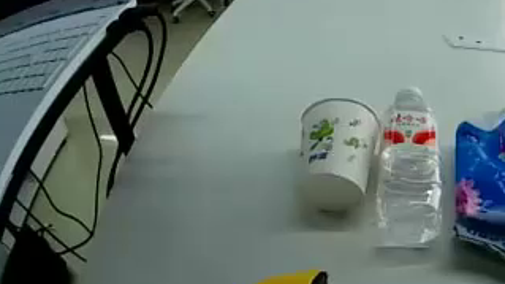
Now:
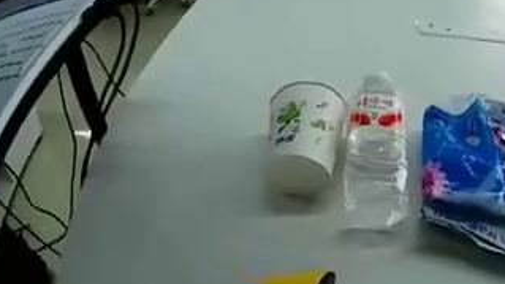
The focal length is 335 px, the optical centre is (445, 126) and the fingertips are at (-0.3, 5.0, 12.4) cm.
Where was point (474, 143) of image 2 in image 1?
out of view
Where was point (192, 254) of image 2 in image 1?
[221, 268]
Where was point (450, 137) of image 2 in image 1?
[482, 154]
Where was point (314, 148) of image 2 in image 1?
[347, 166]
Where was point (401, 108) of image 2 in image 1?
[434, 125]
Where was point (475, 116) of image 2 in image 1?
out of view
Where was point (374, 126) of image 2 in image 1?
[408, 144]
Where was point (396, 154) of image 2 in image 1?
[430, 172]
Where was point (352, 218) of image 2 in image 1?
[385, 235]
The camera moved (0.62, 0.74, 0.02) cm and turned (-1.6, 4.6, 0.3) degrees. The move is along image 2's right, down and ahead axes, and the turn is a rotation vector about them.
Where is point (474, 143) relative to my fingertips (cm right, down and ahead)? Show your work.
In image 1: out of view, so can't triangulate
Estimated depth ≈ 32.3 cm
Right of the camera = (x - centre x) · depth / focal length = (474 - 445) · 32.3 / 335 = 2.8 cm
Down from the camera = (y - centre y) · depth / focal length = (143 - 126) · 32.3 / 335 = 1.6 cm
Offset = (right, down, depth) - fingertips = (2.8, 1.6, 32.3) - (-0.3, 5.0, 12.4) = (3.1, -3.4, 19.9) cm
Is that point where the fingertips would close? no
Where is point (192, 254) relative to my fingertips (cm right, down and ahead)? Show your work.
In image 1: (221, 268)
Lens distortion: too large to triangulate
Estimated depth ≈ 18.7 cm
Right of the camera ≈ -19.4 cm
Down from the camera ≈ 9.7 cm
Offset = (right, down, depth) - fingertips = (-19.4, 9.7, 18.7) - (-0.3, 5.0, 12.4) = (-19.1, 4.7, 6.3) cm
Is that point where the fingertips would close? no
